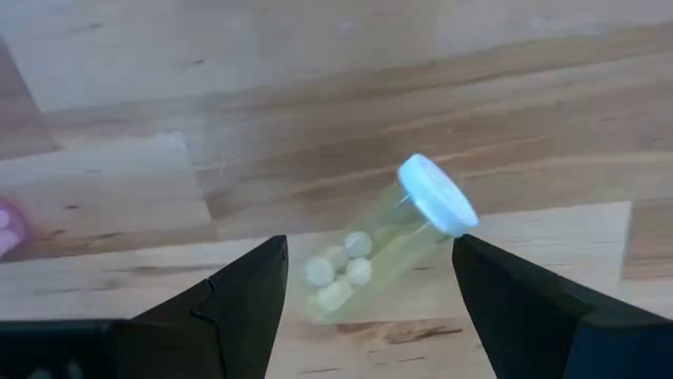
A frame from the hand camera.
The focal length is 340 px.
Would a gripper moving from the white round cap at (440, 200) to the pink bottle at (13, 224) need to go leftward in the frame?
yes
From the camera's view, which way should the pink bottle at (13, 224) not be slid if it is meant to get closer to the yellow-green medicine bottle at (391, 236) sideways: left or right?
left
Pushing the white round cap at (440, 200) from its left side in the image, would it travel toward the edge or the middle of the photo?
the edge
